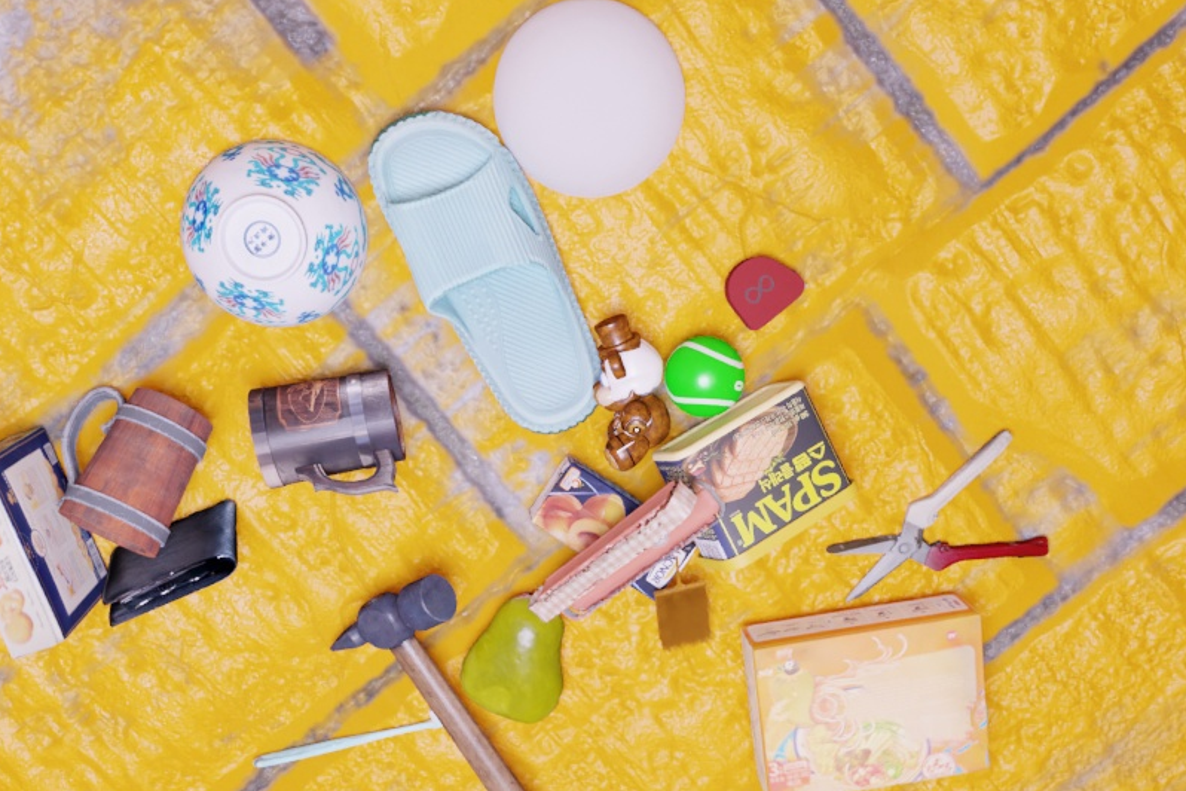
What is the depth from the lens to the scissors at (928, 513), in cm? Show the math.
Opposite edges: (852, 600), (1040, 535)
Real size across the view ≈ 17.2 cm
Size in the image = √((1040 - 852)² + (600 - 535)²) = 199 px
Focal length ≈ 1360 px
Distance from the camera = focal length × real size / size in the image = 1360 × 17.2 / 199 = 117.5 cm
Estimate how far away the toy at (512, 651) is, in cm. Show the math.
Opposite edges: (519, 594), (519, 722)
Real size across the view ≈ 10.8 cm
Size in the image = 722 - 594 = 128 px
Distance from the camera = focal length × real size / size in the image = 1360 × 10.8 / 128 = 114.8 cm
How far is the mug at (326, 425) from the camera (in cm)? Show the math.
Opposite edges: (250, 429), (401, 429)
Real size across the view ≈ 11.8 cm
Size in the image = 401 - 250 = 151 px
Distance from the camera = focal length × real size / size in the image = 1360 × 11.8 / 151 = 106.3 cm
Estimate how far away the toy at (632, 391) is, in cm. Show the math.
Opposite edges: (614, 314), (632, 468)
Real size across the view ≈ 12.3 cm
Size in the image = √((632 - 614)² + (468 - 314)²) = 155 px
Distance from the camera = focal length × real size / size in the image = 1360 × 12.3 / 155 = 107.9 cm
